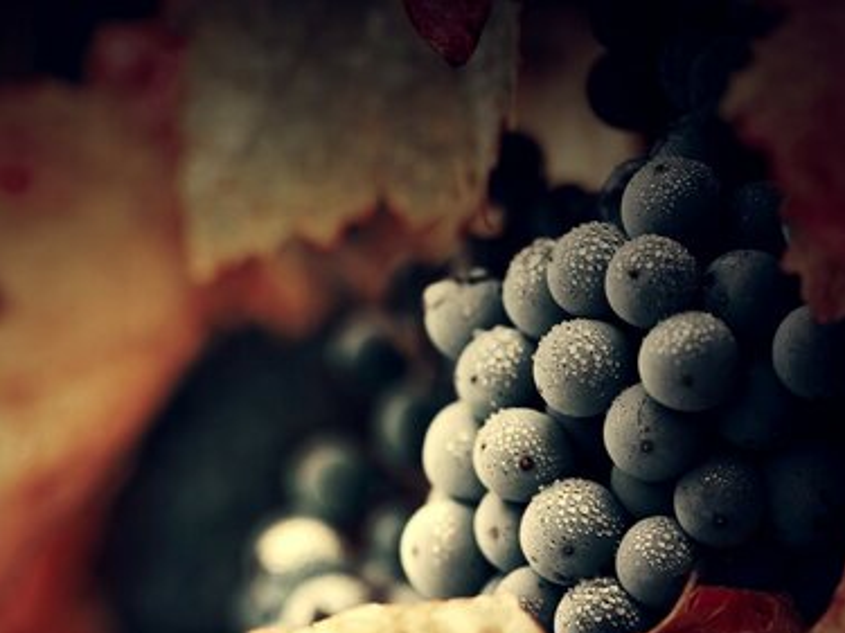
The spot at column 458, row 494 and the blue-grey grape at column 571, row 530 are 0.025 m apart.
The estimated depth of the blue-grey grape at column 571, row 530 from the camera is 0.176 m.
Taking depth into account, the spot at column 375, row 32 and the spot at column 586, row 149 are 0.043 m apart.
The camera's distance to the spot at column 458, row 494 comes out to 0.197 m.
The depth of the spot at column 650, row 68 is 0.200 m.
